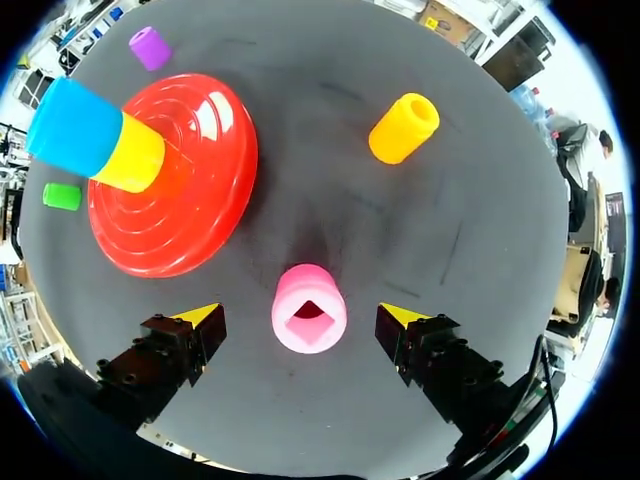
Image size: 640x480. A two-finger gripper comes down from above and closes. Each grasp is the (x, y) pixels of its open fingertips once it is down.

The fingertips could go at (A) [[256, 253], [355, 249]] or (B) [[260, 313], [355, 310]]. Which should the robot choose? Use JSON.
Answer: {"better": "B", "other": "slips"}

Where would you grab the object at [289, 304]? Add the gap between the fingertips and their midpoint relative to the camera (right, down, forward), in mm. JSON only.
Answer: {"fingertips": [[259, 303], [355, 295]], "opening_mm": 55, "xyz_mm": [0, 38, 116]}

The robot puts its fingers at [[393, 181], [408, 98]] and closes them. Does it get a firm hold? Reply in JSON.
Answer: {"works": true}

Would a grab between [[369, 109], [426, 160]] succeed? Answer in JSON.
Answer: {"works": true}

